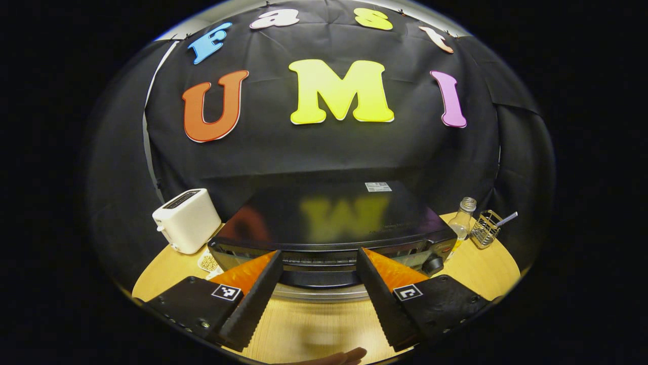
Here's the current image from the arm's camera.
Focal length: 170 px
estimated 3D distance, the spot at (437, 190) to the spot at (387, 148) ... 11.7 inches
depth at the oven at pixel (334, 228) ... 7.1 inches
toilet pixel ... Not in this picture
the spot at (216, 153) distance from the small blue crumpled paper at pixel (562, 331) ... No small blue crumpled paper in this image
